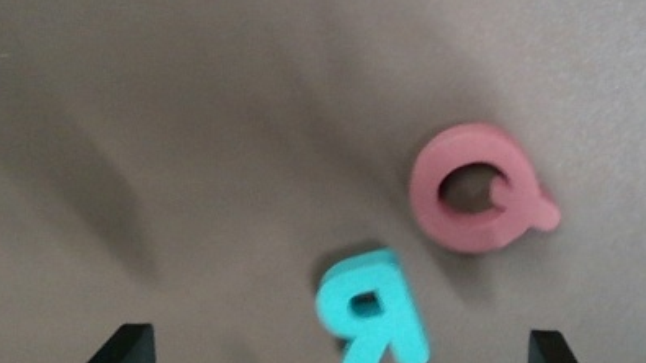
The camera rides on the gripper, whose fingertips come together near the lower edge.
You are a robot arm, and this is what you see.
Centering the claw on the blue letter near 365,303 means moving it 1 cm right and 1 cm up.
